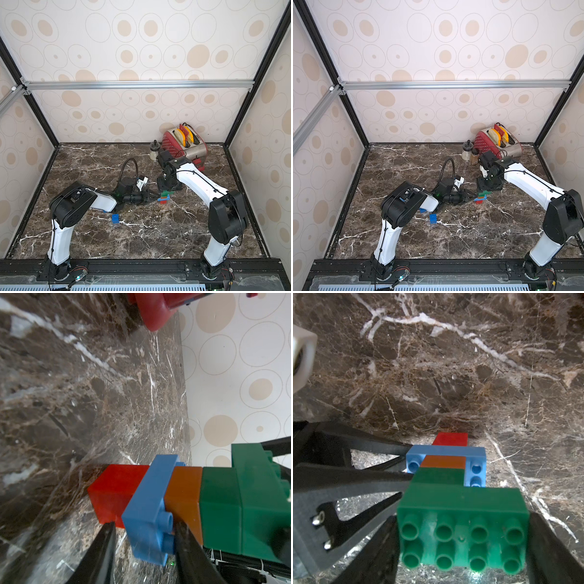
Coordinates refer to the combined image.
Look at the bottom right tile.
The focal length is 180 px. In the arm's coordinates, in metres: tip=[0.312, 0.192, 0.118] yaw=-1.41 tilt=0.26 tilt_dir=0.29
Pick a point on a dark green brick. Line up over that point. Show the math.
Dark green brick: pixel (463, 506)
Spot straight below the gripper: (464, 524)
Offset right in the picture ~ -0.001 m
Offset up in the picture ~ 0.012 m
Picture right, in the arm's axes = (cos(yaw), sin(yaw)) = (cos(-1.41), sin(-1.41)) = (0.160, -0.987)
Picture up, in the arm's axes = (-sin(yaw), cos(yaw)) = (0.987, 0.160)
Move = offset right * picture right + offset up * picture up = -0.001 * (0.160, -0.987) + 0.012 * (0.987, 0.160) = (0.012, 0.003) m
Goal = tip + move = (0.312, 0.192) + (0.012, 0.003) = (0.324, 0.195) m
Length of the move = sqrt(0.012**2 + 0.003**2) = 0.012 m
Already lined up (within 0.02 m)? 0.012 < 0.02, so yes
